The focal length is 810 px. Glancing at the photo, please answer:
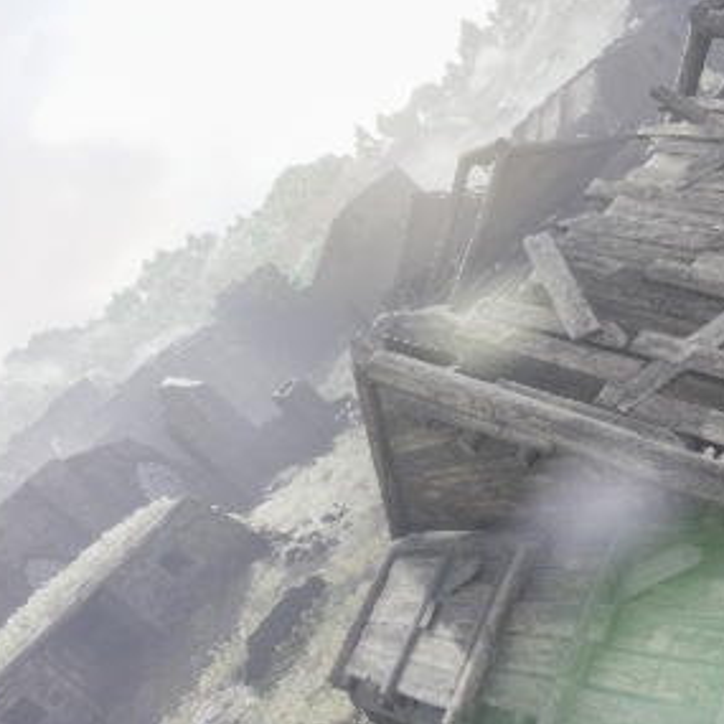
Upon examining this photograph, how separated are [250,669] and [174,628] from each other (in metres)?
5.66

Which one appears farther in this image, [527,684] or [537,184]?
[537,184]

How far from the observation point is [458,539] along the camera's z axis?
1209 centimetres

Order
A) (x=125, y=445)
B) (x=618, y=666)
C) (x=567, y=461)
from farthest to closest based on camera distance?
1. (x=125, y=445)
2. (x=567, y=461)
3. (x=618, y=666)

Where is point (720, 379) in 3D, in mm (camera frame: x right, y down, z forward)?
(3814, 189, 8078)

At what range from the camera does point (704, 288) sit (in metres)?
9.05

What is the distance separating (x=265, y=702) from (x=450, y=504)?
1058cm

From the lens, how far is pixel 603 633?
7.85m

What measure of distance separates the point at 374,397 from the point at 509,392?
2219 millimetres

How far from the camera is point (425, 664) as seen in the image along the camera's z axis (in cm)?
1102

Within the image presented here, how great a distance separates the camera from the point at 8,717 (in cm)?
2850

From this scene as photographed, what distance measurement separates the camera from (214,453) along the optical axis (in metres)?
37.1

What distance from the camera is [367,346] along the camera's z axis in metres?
10.5

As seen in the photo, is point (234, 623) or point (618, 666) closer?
point (618, 666)

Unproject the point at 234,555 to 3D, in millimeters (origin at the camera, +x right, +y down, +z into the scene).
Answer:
(-3835, 6307, 27454)

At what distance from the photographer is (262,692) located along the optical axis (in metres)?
20.5

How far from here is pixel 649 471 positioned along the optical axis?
7478 millimetres

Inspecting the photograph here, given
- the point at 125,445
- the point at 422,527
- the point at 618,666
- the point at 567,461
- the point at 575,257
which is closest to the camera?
the point at 618,666

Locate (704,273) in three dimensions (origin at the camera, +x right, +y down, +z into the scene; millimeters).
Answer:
(4136, -1076, 9232)

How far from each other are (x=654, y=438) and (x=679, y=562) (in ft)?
4.20

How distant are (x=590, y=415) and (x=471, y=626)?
371cm

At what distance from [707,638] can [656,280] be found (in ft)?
14.6

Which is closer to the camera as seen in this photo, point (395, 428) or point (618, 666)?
point (618, 666)
